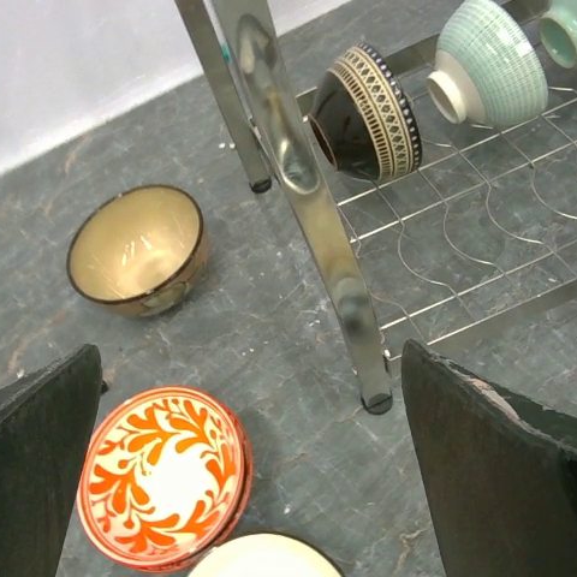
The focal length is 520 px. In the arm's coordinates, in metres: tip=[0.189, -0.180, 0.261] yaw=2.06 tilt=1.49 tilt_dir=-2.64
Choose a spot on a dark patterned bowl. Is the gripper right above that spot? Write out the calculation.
Dark patterned bowl: at (362, 119)
Spot straight below the gripper: (349, 523)
Gap right in the picture ≈ 0.052 m
Gap up in the picture ≈ 0.251 m
Picture right, in the arm's axes = (cos(yaw), sin(yaw)) = (cos(2.06), sin(2.06)) = (-0.470, 0.883)
Picture up, in the arm's axes = (-sin(yaw), cos(yaw)) = (-0.883, -0.470)
Move = gap right × picture right + gap up × picture up = 0.052 × (-0.470, 0.883) + 0.251 × (-0.883, -0.470) = (-0.246, -0.072) m
Target = tip + move = (0.189, -0.180) + (-0.246, -0.072) = (-0.057, -0.252) m
Distance to move = √((-0.246)² + (-0.072)²) = 0.256 m
Lined up (within 0.02 m)? 0.256 ≥ 0.02, so no
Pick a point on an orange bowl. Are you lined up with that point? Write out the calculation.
Orange bowl: at (164, 483)
Spot straight below the gripper: (349, 523)
Gap right in the picture ≈ -0.127 m
Gap up in the picture ≈ 0.029 m
Picture right, in the arm's axes = (cos(yaw), sin(yaw)) = (cos(2.06), sin(2.06)) = (-0.470, 0.883)
Picture up, in the arm's axes = (-sin(yaw), cos(yaw)) = (-0.883, -0.470)
Move = gap right × picture right + gap up × picture up = -0.127 × (-0.470, 0.883) + 0.029 × (-0.883, -0.470) = (0.034, -0.126) m
Target = tip + move = (0.189, -0.180) + (0.034, -0.126) = (0.223, -0.306) m
Distance to move = √(0.034² + (-0.126)²) = 0.131 m
Lined up (within 0.02 m)? 0.131 ≥ 0.02, so no
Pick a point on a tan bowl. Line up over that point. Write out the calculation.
Tan bowl: at (140, 245)
Spot straight below the gripper: (349, 523)
Gap right in the picture ≈ -0.170 m
Gap up in the picture ≈ 0.255 m
Picture right, in the arm's axes = (cos(yaw), sin(yaw)) = (cos(2.06), sin(2.06)) = (-0.470, 0.883)
Picture up, in the arm's axes = (-sin(yaw), cos(yaw)) = (-0.883, -0.470)
Move = gap right × picture right + gap up × picture up = -0.170 × (-0.470, 0.883) + 0.255 × (-0.883, -0.470) = (-0.145, -0.270) m
Target = tip + move = (0.189, -0.180) + (-0.145, -0.270) = (0.044, -0.450) m
Distance to move = √((-0.145)² + (-0.270)²) = 0.306 m
Lined up before the move (within 0.02 m)? 0.306 ≥ 0.02, so no
